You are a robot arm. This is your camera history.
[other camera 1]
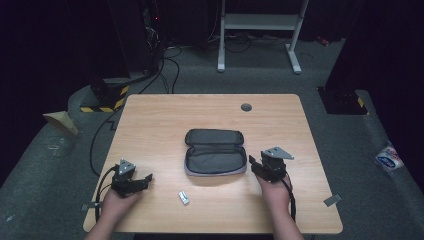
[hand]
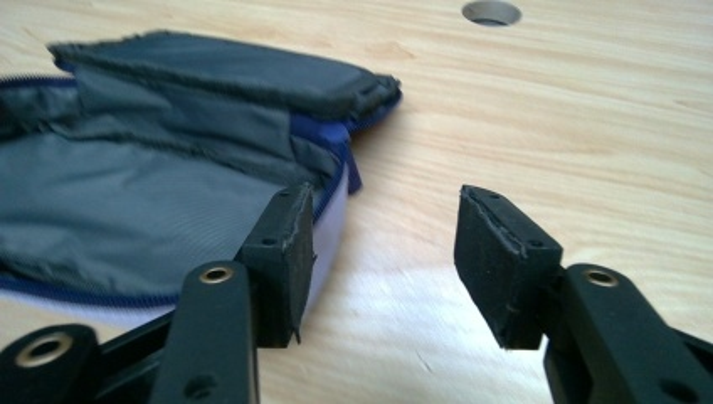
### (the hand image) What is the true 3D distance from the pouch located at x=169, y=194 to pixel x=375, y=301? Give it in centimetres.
12.0

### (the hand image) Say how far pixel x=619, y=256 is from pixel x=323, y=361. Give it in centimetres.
14.0

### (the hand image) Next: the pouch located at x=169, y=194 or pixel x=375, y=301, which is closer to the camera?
pixel x=375, y=301

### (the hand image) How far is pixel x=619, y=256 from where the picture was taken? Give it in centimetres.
16.5

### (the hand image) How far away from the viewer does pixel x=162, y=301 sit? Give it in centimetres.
9.9

